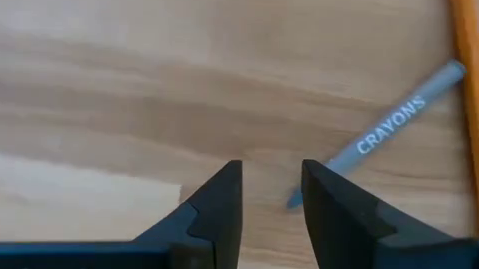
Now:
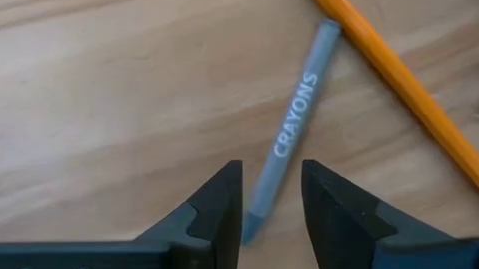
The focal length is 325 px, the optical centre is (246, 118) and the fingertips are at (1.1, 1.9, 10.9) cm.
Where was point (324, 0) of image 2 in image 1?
[464, 44]
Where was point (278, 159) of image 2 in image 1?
[358, 153]
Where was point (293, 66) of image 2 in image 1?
[406, 84]
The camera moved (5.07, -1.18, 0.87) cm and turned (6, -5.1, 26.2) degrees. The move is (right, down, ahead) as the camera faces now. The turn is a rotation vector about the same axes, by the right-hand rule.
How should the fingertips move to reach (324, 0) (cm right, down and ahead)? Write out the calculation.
Same point in image 1: (464, 44)
Lens distortion: small
Without the rotation = (464, 44) rotated by (-6, 5.1, -26.2) degrees = (449, -22)
Disparity in x = 449 - 324 = 125 px
Pixels from centre = 449 - 246 = 203 px
Depth = (focal length × move right - pixels from centre × move ahead) / disparity = (325 × 5.07 - 203 × 0.87) / 125 = (1647.75 - 176.61) / 125 = 1471.14 / 125 = 11.8 cm
Right of the camera = (x - centre x) × depth / focal length = (324 - 246) × 11.8 / 325 = 2.8 cm
Down from the camera = (y - centre y) × depth / focal length = (0 - 118) × 11.8 / 325 = -4.3 cm
From the fingertips = (right, down, depth) - fingertips = (2.8, -4.3, 11.8) - (1.1, 1.9, 10.9) = (1.7, -6.2, 0.9) cm
Would closing now pinch that exact spot? no
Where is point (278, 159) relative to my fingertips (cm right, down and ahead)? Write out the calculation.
Same point in image 1: (358, 153)
Lens distortion: small
Without the rotation = (358, 153) rotated by (-6, 5.1, -26.2) degrees = (404, 126)
Disparity in x = 404 - 278 = 126 px
Pixels from centre = 404 - 246 = 158 px
Depth = (focal length × move right - pixels from centre × move ahead) / disparity = (325 × 5.07 - 158 × 0.87) / 126 = (1647.75 - 137.46) / 126 = 1510.29 / 126 = 12.0 cm
Right of the camera = (x - centre x) × depth / focal length = (278 - 246) × 12.0 / 325 = 1.2 cm
Down from the camera = (y - centre y) × depth / focal length = (159 - 118) × 12.0 / 325 = 1.5 cm
From the fingertips = (right, down, depth) - fingertips = (1.2, 1.5, 12.0) - (1.1, 1.9, 10.9) = (0.1, -0.4, 1.1) cm
Would closing now pinch that exact spot? maybe
